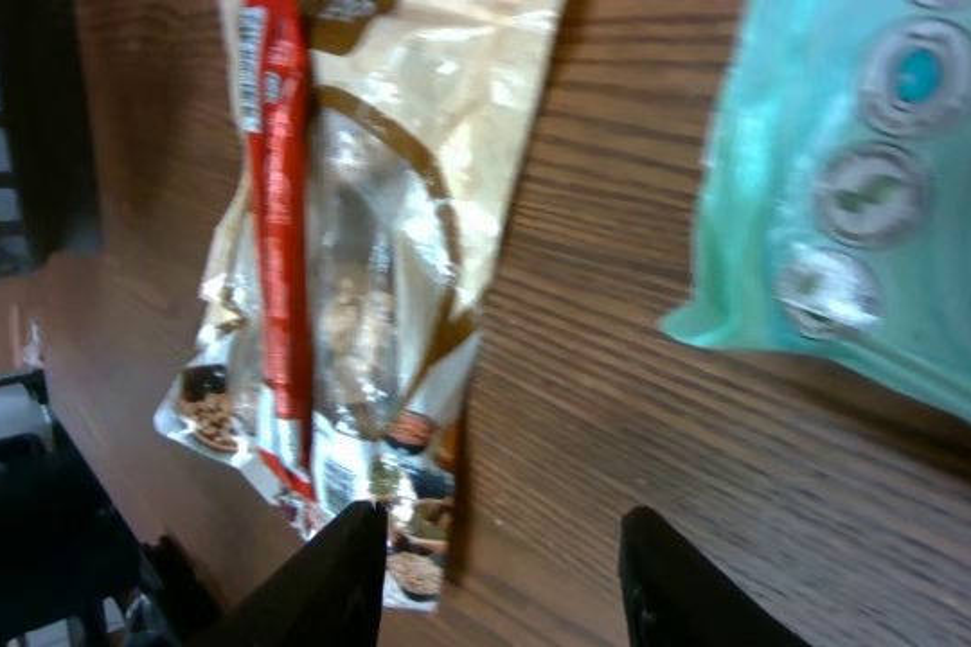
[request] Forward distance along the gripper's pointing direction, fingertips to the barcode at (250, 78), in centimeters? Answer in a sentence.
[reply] Projected onto the approach axis, the distance from the fingertips to the barcode at (250, 78) comes to 10 centimeters.
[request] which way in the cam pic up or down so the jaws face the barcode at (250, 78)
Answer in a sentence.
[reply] To be aimed dead at the barcode at (250, 78), I should move in my camera view up.
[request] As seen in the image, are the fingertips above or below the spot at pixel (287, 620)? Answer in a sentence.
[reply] The fingertips appear above the spot at pixel (287, 620) in the image.
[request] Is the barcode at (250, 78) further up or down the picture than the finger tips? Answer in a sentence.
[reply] In the picture, the barcode at (250, 78) appears further up.
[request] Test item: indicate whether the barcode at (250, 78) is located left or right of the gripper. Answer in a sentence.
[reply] To line up with the barcode at (250, 78), the gripper must shift left.
